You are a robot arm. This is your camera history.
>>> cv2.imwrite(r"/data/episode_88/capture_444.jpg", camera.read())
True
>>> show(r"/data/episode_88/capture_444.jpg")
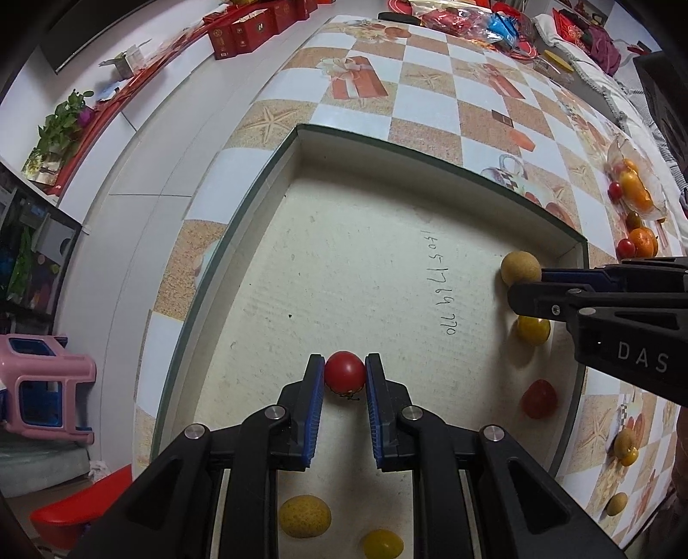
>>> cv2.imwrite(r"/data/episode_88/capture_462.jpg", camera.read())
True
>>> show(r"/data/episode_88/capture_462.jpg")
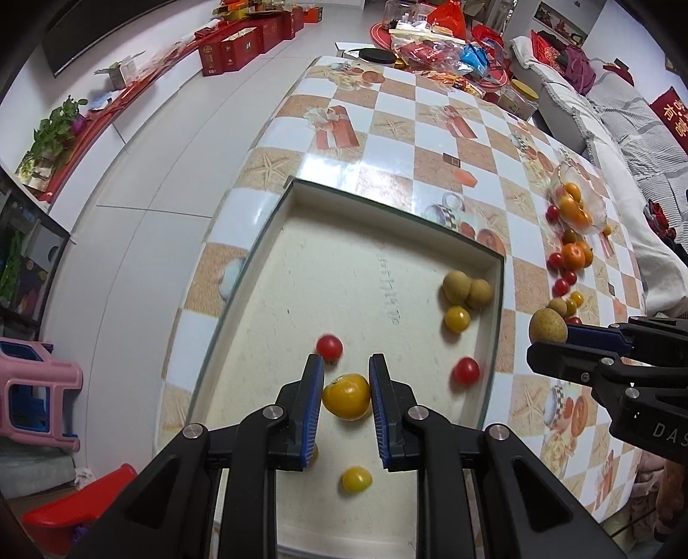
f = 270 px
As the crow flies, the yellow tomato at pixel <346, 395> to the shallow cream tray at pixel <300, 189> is 185 millimeters.
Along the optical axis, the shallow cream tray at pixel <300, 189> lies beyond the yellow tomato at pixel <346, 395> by 118 millimeters.
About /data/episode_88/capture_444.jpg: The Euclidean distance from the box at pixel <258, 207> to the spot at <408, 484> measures 175 millimeters.
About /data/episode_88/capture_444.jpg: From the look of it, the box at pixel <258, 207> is 135 millimeters from the camera.
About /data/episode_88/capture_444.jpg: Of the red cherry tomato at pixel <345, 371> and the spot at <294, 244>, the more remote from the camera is the spot at <294, 244>.
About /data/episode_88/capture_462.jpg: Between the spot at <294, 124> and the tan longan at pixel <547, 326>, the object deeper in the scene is the spot at <294, 124>.
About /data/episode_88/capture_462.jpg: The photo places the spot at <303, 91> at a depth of 310 millimeters.
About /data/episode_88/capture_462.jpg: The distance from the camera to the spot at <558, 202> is 285 millimeters.
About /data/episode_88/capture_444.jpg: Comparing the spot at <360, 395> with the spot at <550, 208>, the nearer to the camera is the spot at <360, 395>.
